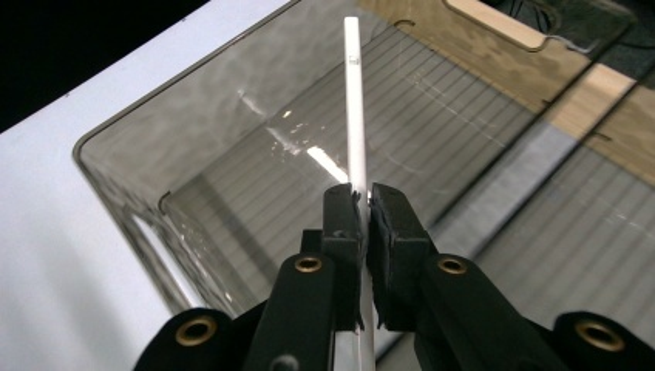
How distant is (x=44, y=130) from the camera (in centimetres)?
28.2

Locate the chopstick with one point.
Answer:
[352,93]

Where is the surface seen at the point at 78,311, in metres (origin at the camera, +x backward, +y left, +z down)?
(-0.213, 0.159, 0.080)

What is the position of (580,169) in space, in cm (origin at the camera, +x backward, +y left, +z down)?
(-21.7, -16.6, -1.1)

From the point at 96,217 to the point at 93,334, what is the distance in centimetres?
8.1

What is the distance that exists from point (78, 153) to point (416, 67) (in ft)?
0.769

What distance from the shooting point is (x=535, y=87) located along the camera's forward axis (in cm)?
24.0

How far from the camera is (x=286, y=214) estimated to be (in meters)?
0.226

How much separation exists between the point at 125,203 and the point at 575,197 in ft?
0.871

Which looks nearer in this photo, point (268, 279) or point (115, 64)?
point (268, 279)

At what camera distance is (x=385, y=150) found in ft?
0.782

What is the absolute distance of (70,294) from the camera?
0.218 m

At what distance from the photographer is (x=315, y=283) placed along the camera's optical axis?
0.211 feet

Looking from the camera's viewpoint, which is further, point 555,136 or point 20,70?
point 20,70

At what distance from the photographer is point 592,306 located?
0.597ft

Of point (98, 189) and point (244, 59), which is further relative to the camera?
point (244, 59)

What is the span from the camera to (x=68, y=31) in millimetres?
307

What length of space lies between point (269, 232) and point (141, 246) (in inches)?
3.28
